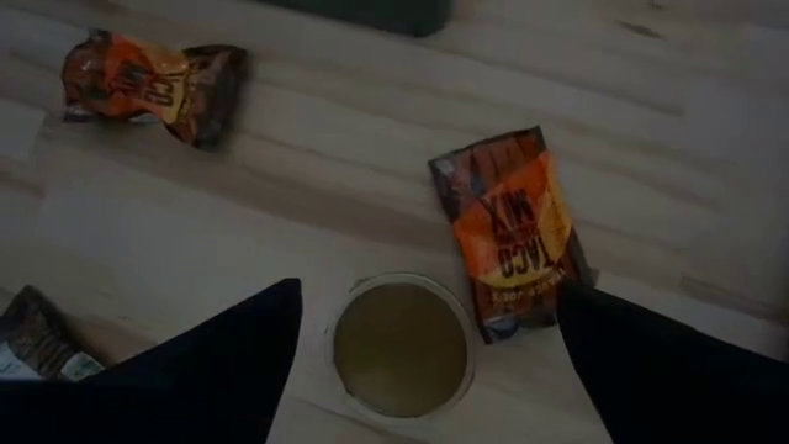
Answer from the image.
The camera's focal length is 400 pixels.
**Question:** When rendering a z-buffer whose values increase with distance from the camera, which has the larger value, the orange packet at (512,234) or the tan-lidded jar?
**Answer:** the orange packet

**Question:** Would a camera move just long enough to touch the orange packet at (512,234) be too short to touch the tan-lidded jar?
**Answer:** no

